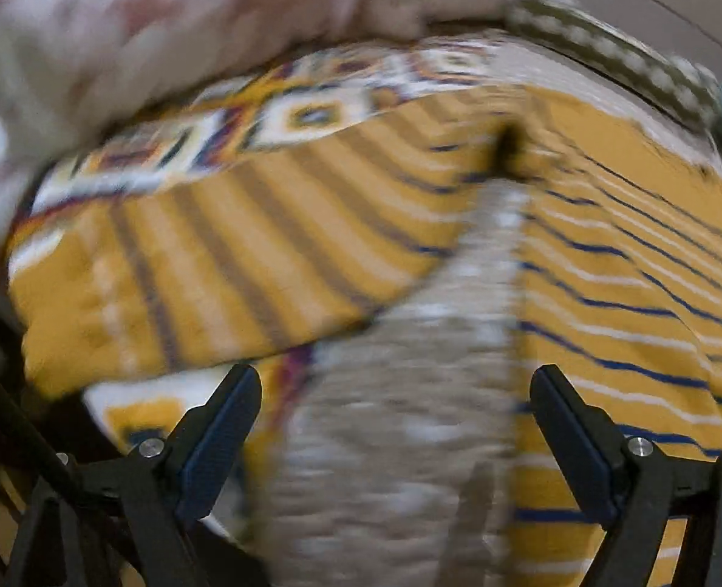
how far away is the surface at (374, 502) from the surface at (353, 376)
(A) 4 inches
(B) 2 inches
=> (B)
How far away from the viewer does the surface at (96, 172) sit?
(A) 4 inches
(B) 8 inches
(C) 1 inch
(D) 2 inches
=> (B)
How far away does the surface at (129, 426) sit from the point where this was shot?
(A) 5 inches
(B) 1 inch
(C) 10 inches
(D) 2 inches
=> (A)
